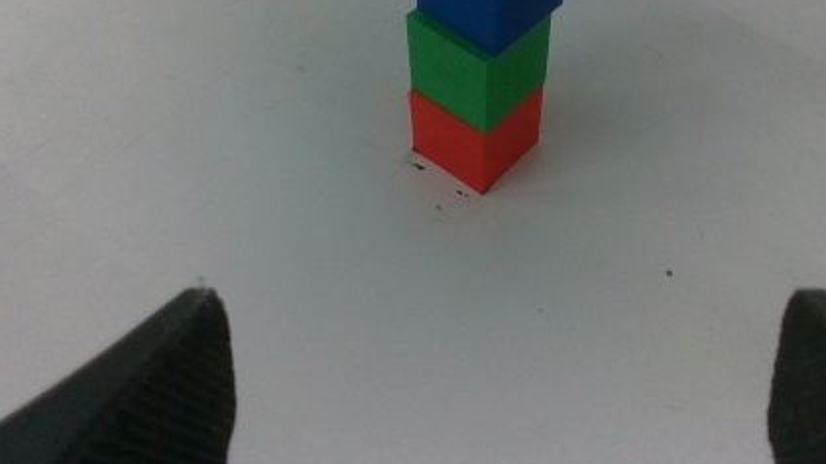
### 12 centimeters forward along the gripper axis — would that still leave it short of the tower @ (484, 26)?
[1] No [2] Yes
2

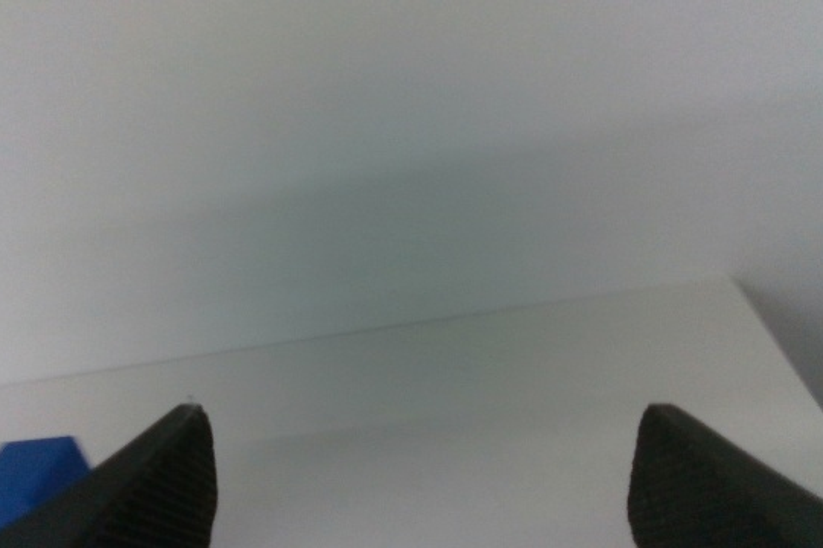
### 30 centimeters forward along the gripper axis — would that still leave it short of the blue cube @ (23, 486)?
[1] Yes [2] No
2

